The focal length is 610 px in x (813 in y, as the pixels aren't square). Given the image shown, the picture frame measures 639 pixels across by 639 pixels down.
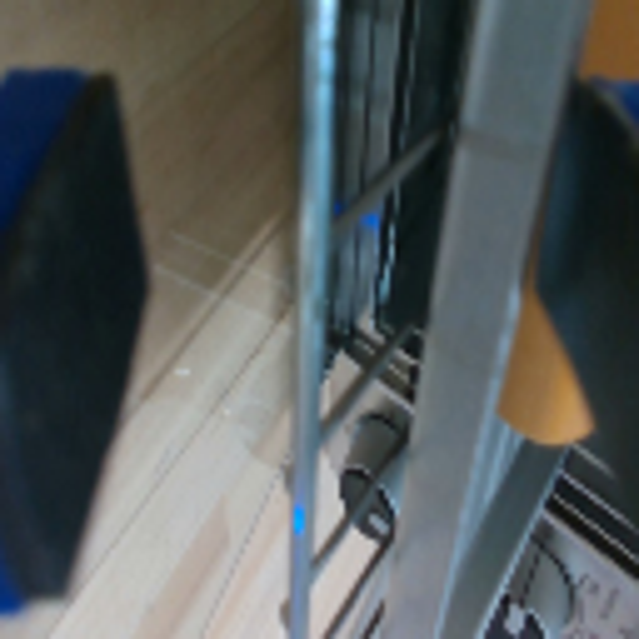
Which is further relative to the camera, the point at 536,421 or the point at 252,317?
the point at 252,317

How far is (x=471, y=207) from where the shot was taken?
3.22 inches

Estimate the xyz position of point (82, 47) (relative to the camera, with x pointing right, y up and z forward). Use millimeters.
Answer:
(-54, 46, 140)

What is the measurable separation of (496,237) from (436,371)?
0.068 ft

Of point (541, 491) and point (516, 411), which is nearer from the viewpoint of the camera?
point (516, 411)

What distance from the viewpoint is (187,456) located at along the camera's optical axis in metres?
0.24

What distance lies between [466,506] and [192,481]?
0.16 metres

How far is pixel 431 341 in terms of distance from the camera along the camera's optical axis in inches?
3.69

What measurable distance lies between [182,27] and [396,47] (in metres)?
0.08

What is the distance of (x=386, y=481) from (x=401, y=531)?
0.530 feet

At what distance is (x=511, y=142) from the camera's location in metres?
0.08

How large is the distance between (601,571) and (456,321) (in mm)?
191

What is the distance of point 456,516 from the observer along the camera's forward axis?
10.7 cm

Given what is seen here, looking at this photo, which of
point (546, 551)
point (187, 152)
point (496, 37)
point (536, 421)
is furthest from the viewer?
point (546, 551)

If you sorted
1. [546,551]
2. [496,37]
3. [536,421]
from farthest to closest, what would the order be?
[546,551]
[536,421]
[496,37]

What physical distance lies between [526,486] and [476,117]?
6.54 inches

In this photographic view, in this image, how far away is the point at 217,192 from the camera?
0.661ft

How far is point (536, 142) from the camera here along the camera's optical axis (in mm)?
75

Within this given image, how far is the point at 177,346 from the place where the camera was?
8.25 inches

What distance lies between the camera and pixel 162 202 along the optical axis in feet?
0.59

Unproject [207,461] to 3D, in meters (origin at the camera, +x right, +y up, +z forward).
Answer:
(-0.046, -0.044, 0.251)

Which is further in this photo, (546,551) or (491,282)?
(546,551)

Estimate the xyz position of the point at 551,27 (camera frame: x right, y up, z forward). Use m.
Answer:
(0.026, 0.024, 0.069)
